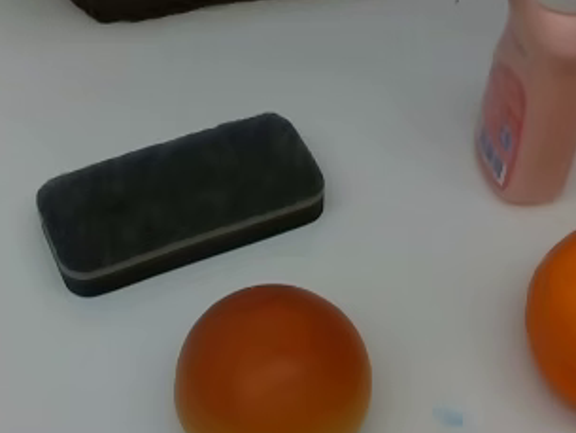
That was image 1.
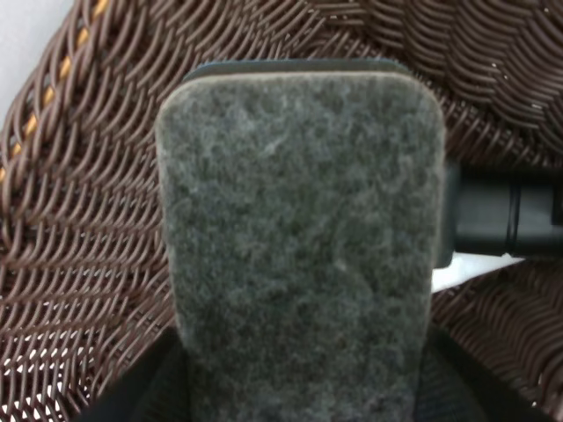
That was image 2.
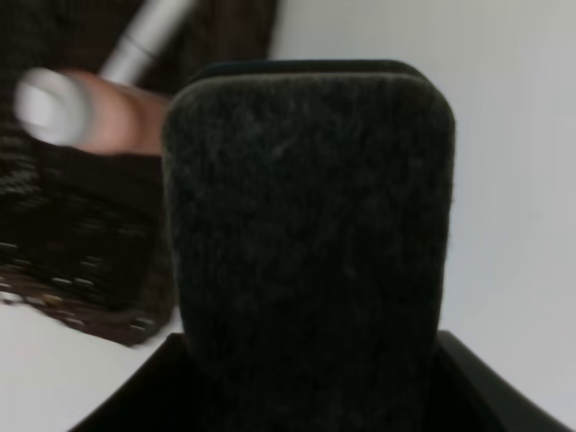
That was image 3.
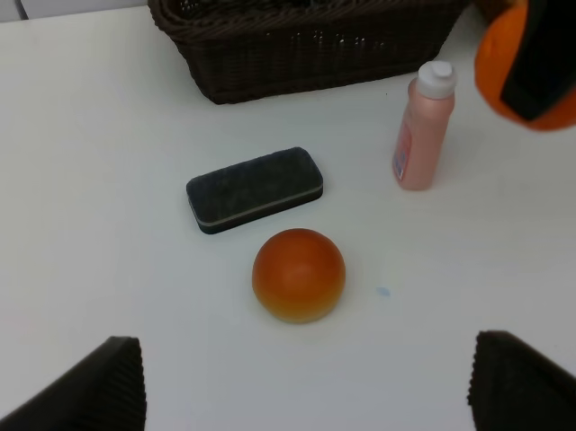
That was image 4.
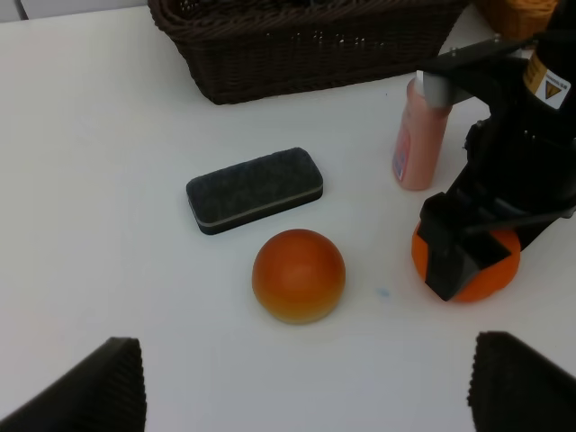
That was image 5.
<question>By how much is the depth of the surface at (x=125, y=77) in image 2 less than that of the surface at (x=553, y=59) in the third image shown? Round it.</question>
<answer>7 centimetres</answer>
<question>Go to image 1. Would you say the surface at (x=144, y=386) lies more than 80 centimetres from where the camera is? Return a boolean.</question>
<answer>False</answer>
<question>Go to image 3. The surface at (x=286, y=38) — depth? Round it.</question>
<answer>Approx. 29 centimetres</answer>
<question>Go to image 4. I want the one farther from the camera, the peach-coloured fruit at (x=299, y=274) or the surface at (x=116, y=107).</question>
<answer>The surface at (x=116, y=107)</answer>
